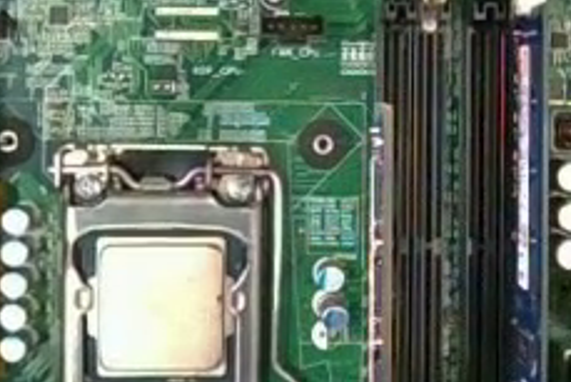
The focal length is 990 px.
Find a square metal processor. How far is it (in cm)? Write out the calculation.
Location: (158, 283)
Endpoints: (159, 238), (159, 375)
Apparent size = 375 - 238 = 137 px
Physical size ≈ 3.2 cm
Depth = focal length · physical size / apparent size = 990 · 3.2 / 137 = 23.1 cm
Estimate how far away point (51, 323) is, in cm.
23.5
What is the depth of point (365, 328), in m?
0.238
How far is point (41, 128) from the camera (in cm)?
23.7
